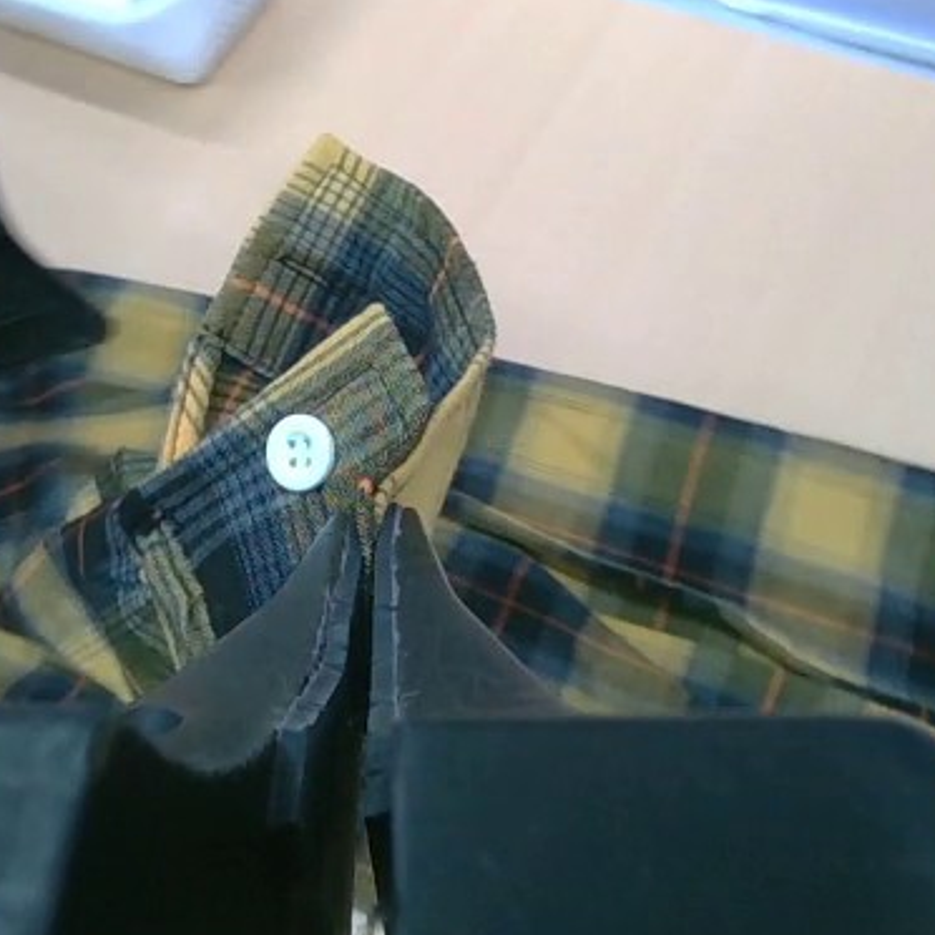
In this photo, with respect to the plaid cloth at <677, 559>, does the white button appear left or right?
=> Left
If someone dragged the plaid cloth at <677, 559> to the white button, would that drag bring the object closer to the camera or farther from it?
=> Closer
